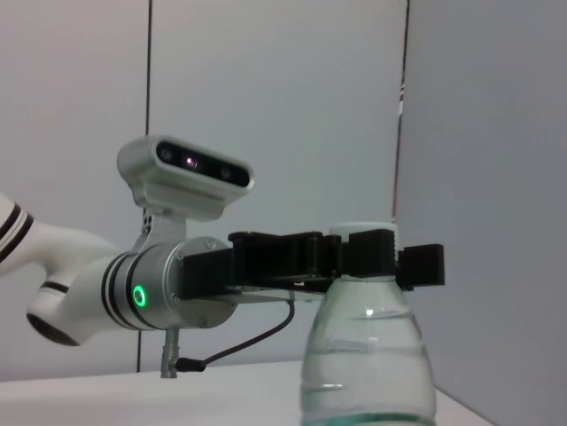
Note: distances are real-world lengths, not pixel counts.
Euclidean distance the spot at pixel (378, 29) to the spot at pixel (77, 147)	48.7 cm
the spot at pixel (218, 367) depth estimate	79.2 cm
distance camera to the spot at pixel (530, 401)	61.4 cm
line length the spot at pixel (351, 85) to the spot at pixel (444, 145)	18.0 cm
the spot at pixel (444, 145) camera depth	77.2 cm
